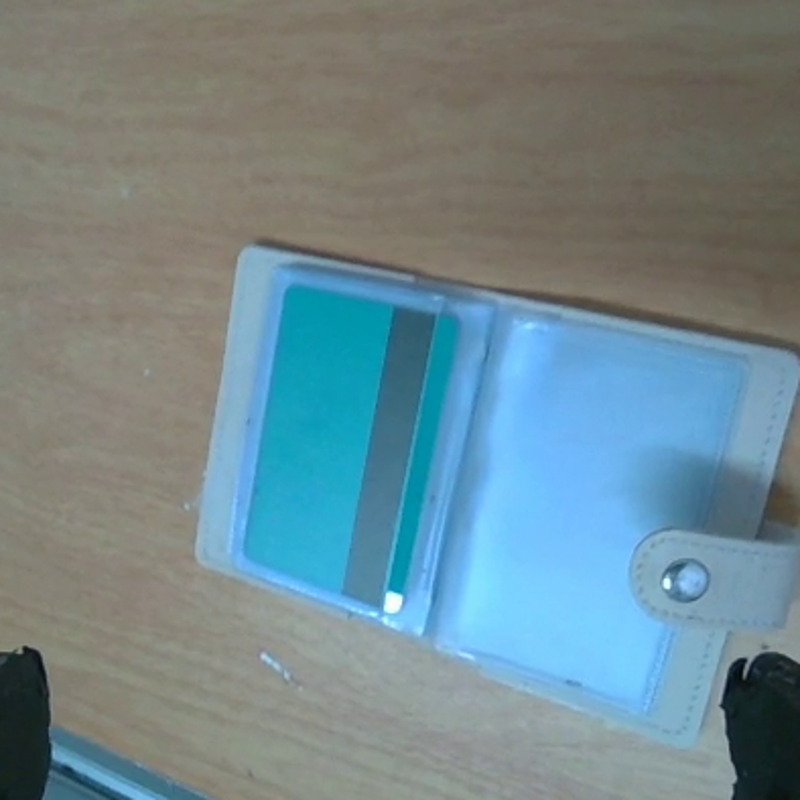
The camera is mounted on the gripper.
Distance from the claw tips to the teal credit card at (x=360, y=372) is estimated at 13.9 centimeters.
